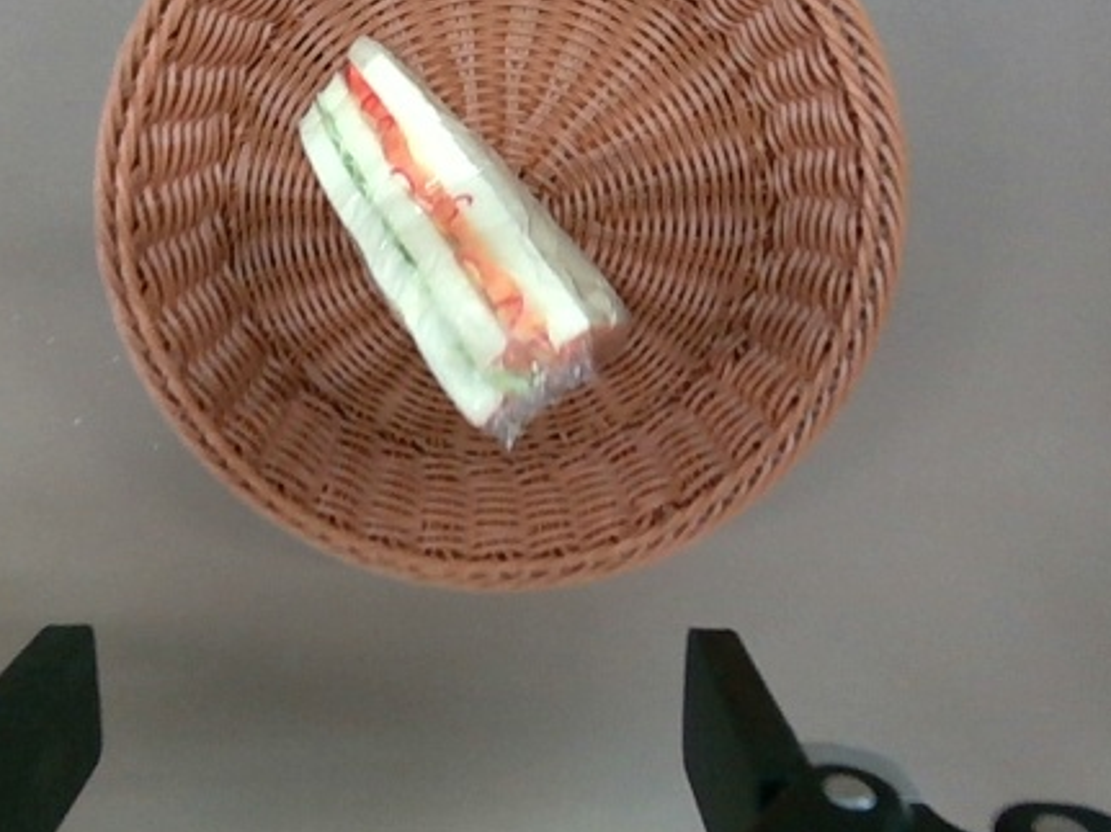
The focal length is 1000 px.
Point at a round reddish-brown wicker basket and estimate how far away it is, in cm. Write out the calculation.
Position in the image: (779, 55)
Endpoints: (96, 188), (903, 188)
Size in pixels = 903 − 96 = 807 px
Actual size ≈ 28.7 cm
Depth = focal length × actual size / size in pixels = 1000 × 28.7 / 807 = 35.6 cm
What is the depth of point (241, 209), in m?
0.404
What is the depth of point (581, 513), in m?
0.412
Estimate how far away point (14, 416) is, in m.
0.445
